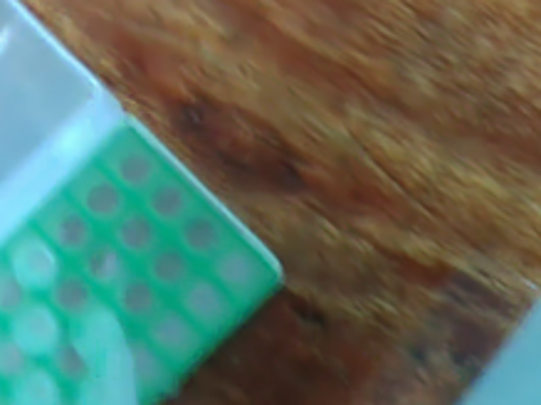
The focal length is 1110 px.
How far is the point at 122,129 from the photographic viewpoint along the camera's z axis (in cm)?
40.8

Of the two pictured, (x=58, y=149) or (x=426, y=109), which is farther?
(x=426, y=109)

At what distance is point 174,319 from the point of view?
1.359 ft

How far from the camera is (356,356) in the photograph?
22.03 inches

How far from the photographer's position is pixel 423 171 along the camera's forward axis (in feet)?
1.833

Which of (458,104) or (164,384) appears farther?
(458,104)

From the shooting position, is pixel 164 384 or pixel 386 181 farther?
pixel 386 181

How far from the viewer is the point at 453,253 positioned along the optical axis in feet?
1.845

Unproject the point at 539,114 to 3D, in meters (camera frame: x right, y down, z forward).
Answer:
(0.131, -0.043, 0.564)

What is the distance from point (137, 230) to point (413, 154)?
0.193 meters

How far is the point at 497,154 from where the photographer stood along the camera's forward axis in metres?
0.562

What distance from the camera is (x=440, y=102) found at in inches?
21.97

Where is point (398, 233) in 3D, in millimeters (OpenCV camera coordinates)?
(62, 15, 559)

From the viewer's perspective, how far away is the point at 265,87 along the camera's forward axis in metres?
0.548

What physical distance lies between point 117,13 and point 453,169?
0.181 m

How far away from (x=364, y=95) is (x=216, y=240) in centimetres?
16.8

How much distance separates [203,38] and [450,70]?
4.80 inches

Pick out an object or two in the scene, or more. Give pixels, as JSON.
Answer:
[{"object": "clear-sided holder", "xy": [87, 287]}]
